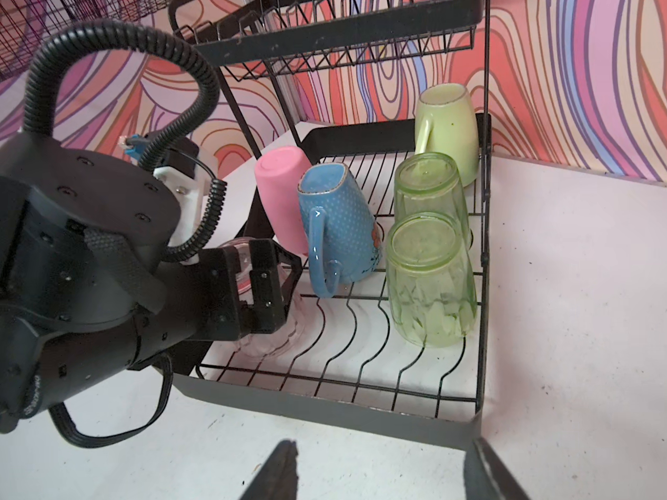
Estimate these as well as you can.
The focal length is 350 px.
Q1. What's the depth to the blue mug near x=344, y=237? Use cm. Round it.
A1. Roughly 35 centimetres.

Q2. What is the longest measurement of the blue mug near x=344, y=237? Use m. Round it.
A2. Roughly 0.12 metres.

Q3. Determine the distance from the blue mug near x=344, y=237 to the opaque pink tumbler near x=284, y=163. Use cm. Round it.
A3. Estimated: 11 centimetres.

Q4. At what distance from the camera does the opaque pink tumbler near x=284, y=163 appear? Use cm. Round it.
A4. Roughly 39 centimetres.

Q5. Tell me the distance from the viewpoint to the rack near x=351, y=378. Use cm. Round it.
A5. Looks like 32 centimetres.

